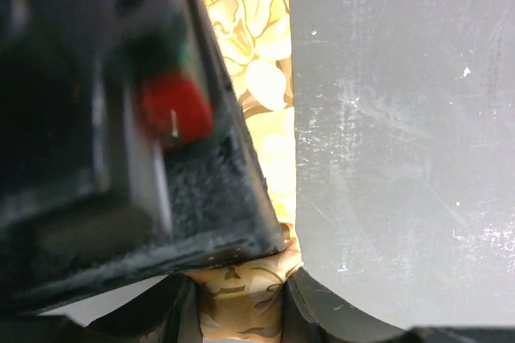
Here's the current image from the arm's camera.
[request] What's the spacing between the jaw tips and the fabric at column 240, row 303?
[reply] 3.3 cm
